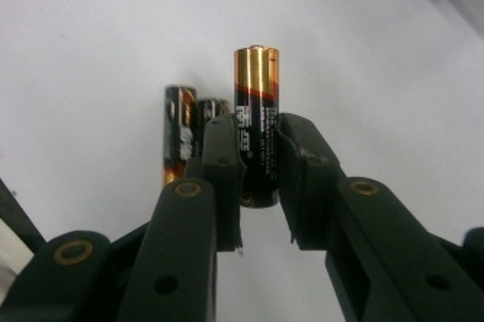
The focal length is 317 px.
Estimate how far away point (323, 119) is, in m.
0.14
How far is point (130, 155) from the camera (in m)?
0.15
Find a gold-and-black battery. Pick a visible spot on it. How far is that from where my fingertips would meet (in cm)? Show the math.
Where the fingertips would meet: at (258, 166), depth ≈ 11.2 cm
Gold-and-black battery: at (257, 122), depth ≈ 9.1 cm
Forward = object depth - fingertip depth = 9.1 - 11.2 = -2.1 cm
Right of the fingertips ≈ -0.2 cm
Down from the fingertips ≈ -1.4 cm
Straight-line distance = sqrt(forward^2 + right^2 + down^2) = sqrt((-2.1)^2 + (-0.2)^2 + (-1.4)^2) = 2.5 cm
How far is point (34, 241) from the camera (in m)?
0.28
